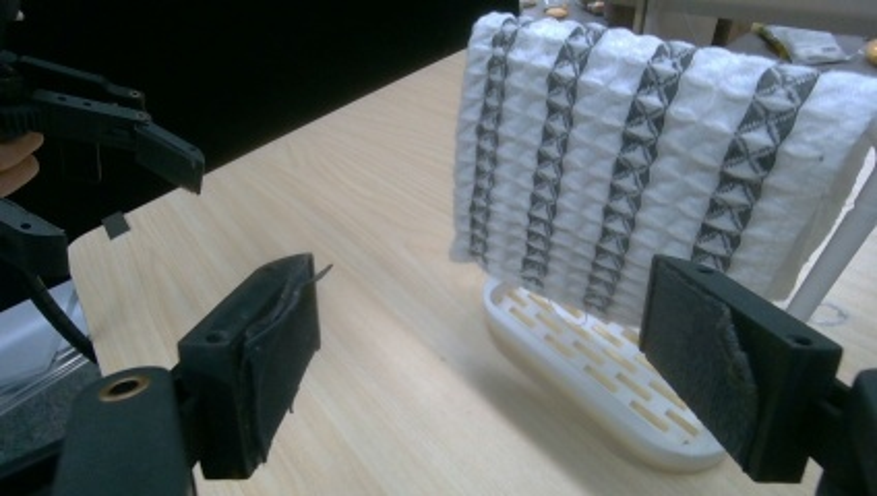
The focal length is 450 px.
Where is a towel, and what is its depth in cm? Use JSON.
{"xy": [650, 145], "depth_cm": 15.3}
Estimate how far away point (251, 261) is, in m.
0.403
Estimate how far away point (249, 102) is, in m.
1.046
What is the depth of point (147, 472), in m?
0.047
